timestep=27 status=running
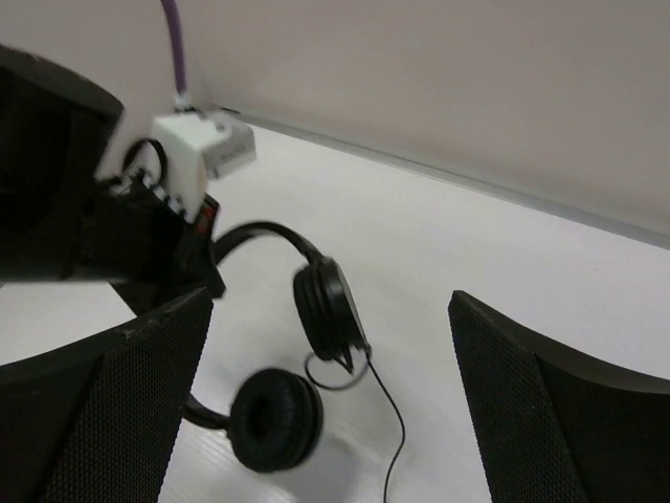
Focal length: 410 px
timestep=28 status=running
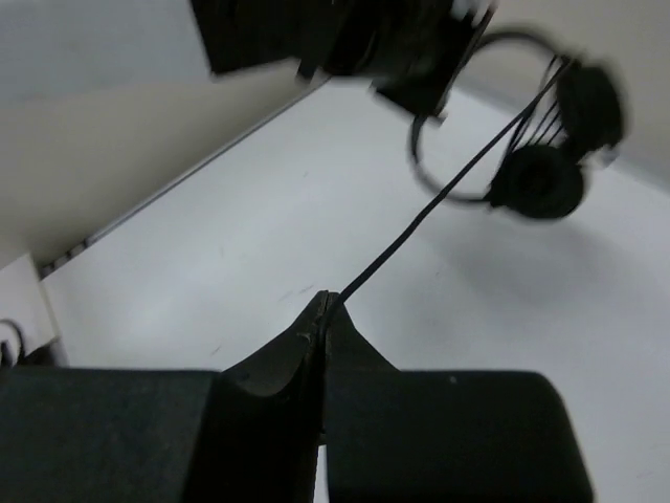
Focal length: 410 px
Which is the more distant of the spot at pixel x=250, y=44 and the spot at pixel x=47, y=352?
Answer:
The spot at pixel x=47, y=352.
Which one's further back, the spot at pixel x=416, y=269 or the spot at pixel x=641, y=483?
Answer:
The spot at pixel x=416, y=269.
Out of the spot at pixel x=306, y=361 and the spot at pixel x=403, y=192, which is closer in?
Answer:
The spot at pixel x=306, y=361.
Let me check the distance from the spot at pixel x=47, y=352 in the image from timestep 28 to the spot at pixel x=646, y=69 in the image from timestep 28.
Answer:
Approximately 819 mm.
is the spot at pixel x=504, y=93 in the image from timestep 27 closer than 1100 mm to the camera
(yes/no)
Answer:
Yes.
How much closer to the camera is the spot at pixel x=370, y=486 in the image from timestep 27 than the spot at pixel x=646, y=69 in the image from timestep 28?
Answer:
102 mm.
